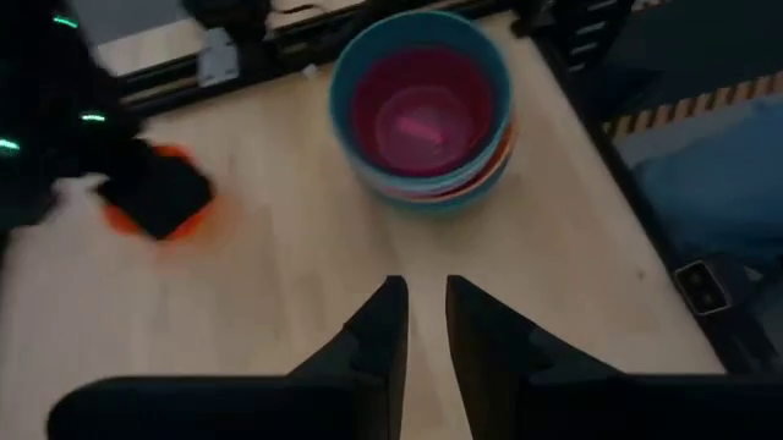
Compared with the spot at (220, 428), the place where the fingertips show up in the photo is higher.
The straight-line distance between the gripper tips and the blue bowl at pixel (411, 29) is 319 mm.
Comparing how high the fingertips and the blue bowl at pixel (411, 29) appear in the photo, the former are lower.
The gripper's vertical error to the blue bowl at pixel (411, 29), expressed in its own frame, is 100 mm up.
